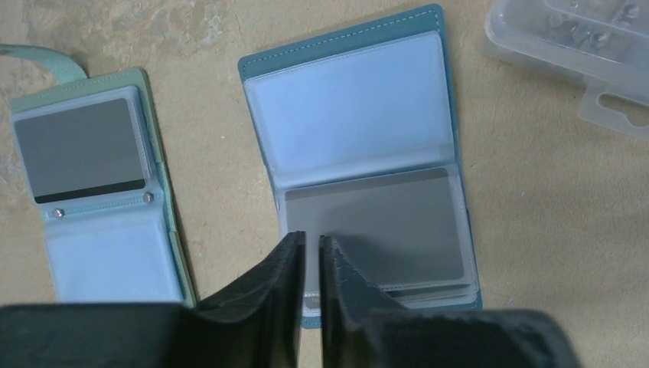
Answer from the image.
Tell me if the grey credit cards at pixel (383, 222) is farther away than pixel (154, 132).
No.
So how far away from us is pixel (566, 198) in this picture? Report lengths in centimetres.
Roughly 16.5 centimetres.
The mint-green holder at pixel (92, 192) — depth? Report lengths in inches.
Roughly 8.1 inches.
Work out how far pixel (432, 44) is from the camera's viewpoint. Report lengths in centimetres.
Roughly 14.6 centimetres.
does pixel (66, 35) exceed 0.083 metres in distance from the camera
Yes.
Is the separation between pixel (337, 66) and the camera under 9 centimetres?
No.
